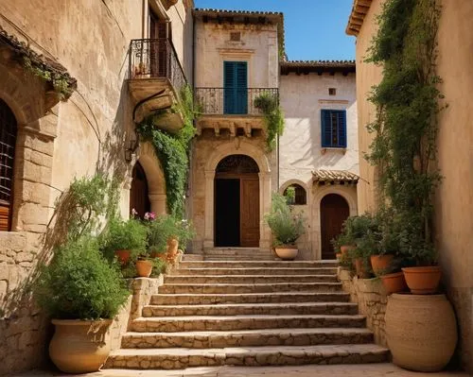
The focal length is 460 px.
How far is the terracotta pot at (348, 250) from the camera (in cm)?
934.4
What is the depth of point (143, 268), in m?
8.445
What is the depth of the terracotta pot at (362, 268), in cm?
820.3
